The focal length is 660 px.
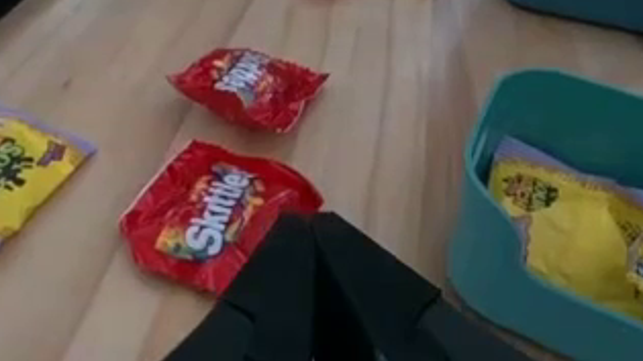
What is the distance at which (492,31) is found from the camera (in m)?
0.435

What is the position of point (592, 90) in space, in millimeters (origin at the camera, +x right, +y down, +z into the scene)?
(108, -37, 280)

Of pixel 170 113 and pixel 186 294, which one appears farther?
pixel 170 113

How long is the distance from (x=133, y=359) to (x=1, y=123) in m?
0.135

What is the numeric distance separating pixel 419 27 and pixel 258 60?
13.4cm

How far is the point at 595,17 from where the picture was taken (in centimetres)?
45.6

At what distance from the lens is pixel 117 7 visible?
388mm

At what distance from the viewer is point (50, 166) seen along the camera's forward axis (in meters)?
0.271

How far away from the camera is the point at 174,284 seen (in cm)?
24.5

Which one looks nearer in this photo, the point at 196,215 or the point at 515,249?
the point at 515,249

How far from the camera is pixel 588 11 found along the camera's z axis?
1.490ft

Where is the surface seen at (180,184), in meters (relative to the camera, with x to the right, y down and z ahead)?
(-0.059, 0.002, 0.273)

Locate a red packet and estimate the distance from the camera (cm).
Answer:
(215, 211), 25.7 cm

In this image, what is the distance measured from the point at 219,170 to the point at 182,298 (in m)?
0.064

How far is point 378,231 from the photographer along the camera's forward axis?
28.5 centimetres

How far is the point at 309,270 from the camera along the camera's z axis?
84mm

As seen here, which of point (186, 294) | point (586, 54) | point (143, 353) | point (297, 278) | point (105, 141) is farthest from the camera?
point (586, 54)

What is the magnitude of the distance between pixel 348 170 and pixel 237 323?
0.243m
